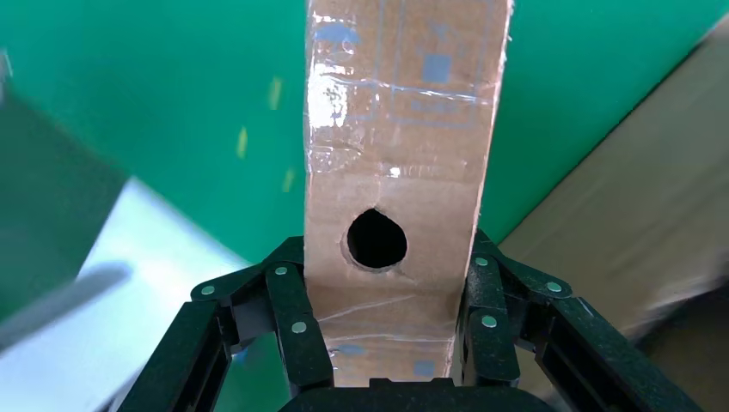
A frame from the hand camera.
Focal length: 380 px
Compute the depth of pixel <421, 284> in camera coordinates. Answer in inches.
~4.5 inches
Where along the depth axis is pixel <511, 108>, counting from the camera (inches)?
~12.8 inches
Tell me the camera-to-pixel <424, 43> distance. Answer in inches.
~3.7 inches
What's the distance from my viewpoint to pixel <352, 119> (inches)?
~4.0 inches
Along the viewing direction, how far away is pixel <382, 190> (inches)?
~4.2 inches
